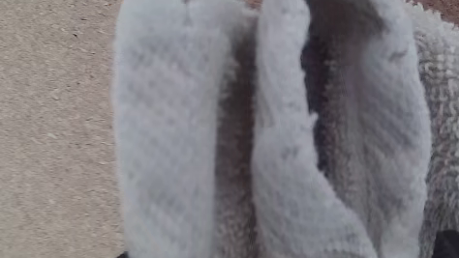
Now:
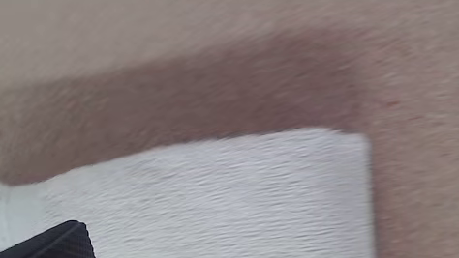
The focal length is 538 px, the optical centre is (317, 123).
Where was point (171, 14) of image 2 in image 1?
out of view
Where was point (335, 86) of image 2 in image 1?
out of view
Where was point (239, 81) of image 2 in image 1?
out of view
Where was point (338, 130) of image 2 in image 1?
out of view
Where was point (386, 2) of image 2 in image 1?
out of view
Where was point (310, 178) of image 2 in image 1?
out of view
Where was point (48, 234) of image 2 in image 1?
on the gripper
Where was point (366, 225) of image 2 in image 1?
out of view
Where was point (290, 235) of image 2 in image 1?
out of view
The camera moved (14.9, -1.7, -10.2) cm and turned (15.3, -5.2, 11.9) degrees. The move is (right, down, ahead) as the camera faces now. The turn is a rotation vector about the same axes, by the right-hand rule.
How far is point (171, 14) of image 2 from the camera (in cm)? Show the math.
Match in image 1: out of view, so can't triangulate
Depth by eye: about 24.8 cm
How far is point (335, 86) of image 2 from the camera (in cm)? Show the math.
Match in image 1: out of view, so can't triangulate
Depth by eye: about 23.7 cm
